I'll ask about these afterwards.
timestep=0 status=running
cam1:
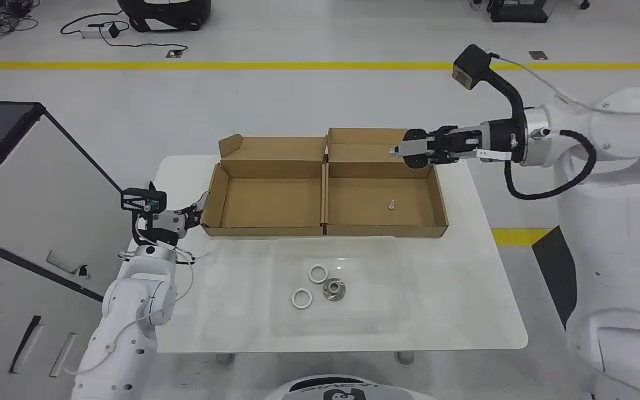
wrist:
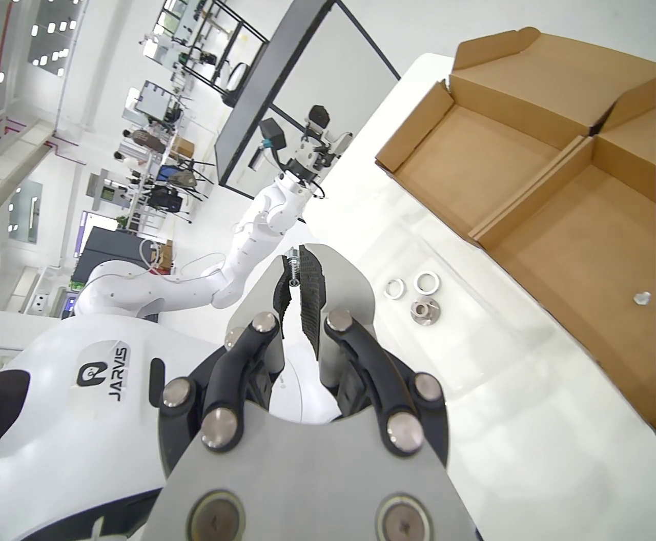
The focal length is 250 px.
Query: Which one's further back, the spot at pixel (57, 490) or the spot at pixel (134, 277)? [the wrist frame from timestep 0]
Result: the spot at pixel (134, 277)
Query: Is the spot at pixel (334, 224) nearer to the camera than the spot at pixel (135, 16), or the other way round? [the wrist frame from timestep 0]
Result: the spot at pixel (334, 224)
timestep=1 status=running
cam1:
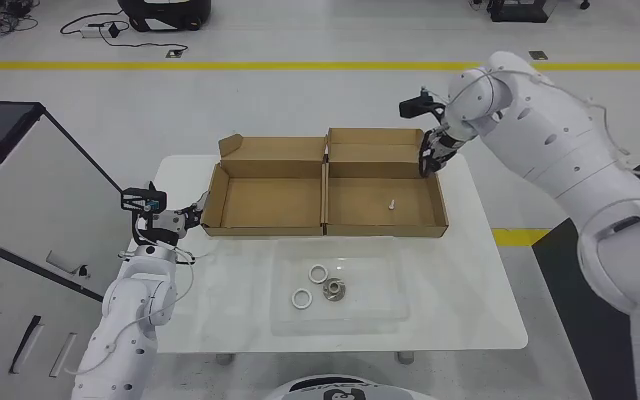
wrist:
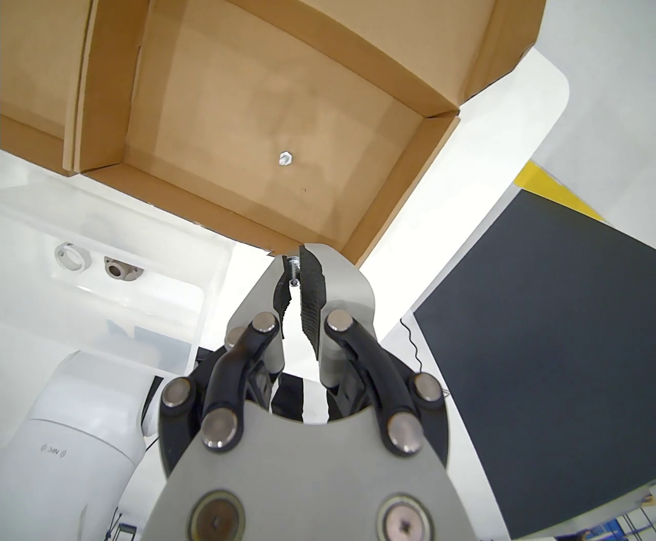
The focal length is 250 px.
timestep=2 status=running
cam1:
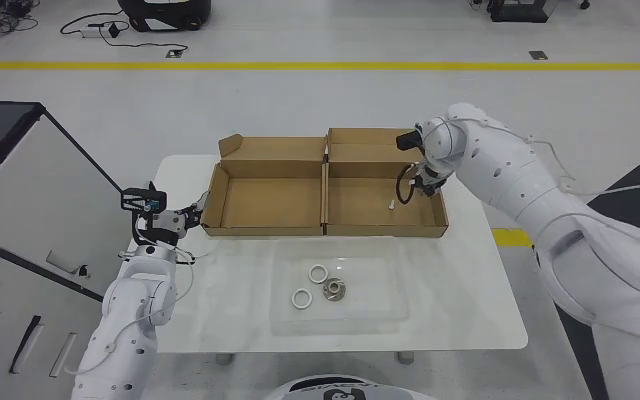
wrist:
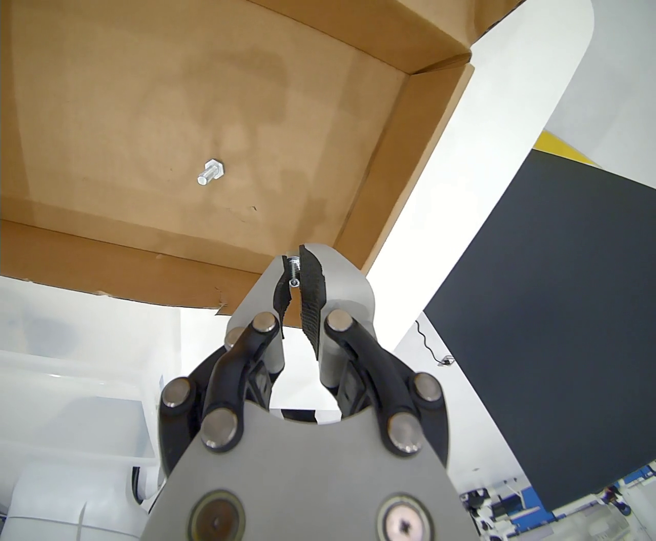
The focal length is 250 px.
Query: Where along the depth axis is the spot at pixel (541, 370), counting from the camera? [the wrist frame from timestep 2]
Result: about 62.0 cm
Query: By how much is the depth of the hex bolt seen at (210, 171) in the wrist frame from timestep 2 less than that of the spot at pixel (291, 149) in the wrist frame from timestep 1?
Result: 11.0 cm
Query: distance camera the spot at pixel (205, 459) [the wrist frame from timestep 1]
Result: about 5.3 cm
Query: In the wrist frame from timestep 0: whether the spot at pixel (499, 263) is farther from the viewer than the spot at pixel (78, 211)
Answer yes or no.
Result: no
